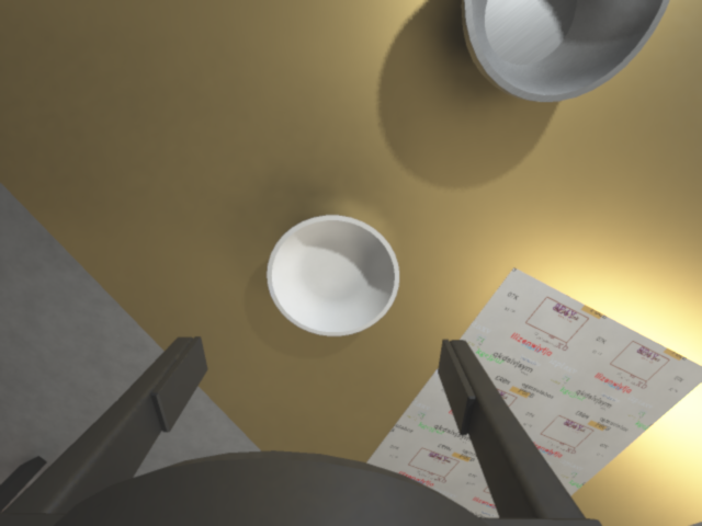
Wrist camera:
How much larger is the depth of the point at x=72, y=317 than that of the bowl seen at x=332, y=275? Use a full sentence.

The range offset of the point at x=72, y=317 beyond the bowl seen at x=332, y=275 is 82.4 cm.

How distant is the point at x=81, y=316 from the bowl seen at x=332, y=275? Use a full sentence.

distance from the bowl seen at x=332, y=275 to the point at x=81, y=316 is roughly 122.9 cm

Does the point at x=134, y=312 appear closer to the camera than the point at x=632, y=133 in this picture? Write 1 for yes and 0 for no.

0

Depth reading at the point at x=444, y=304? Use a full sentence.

The point at x=444, y=304 is at a depth of 23.0 cm.

